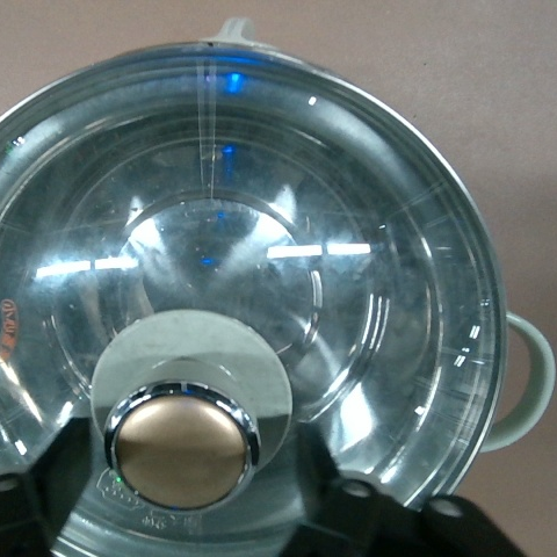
Is the gap between the fingertips and the knob near (189, 474) smaller than 0.024 metres?

Nope

